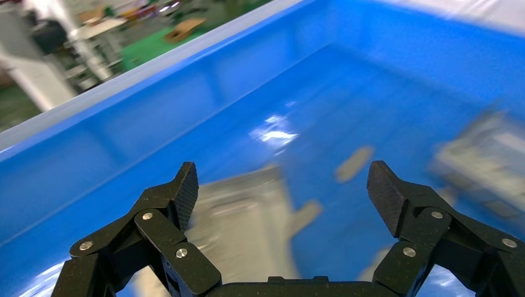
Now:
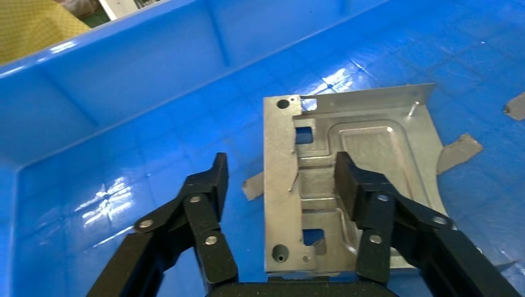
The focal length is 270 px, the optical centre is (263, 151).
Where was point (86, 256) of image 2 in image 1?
out of view
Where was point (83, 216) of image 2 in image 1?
out of view
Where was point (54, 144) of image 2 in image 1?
out of view
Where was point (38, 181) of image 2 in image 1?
out of view
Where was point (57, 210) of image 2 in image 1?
out of view
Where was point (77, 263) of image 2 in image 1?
out of view
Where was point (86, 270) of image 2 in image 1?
out of view
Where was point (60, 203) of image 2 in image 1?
out of view
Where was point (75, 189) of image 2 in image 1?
out of view
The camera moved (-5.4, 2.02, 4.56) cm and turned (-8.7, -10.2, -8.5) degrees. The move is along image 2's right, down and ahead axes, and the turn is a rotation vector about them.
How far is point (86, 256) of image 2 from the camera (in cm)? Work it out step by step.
Same point in image 1: out of view, so can't triangulate
Depth: about 20.0 cm
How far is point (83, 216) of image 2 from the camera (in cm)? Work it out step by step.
Same point in image 1: out of view, so can't triangulate
Depth: about 22.0 cm
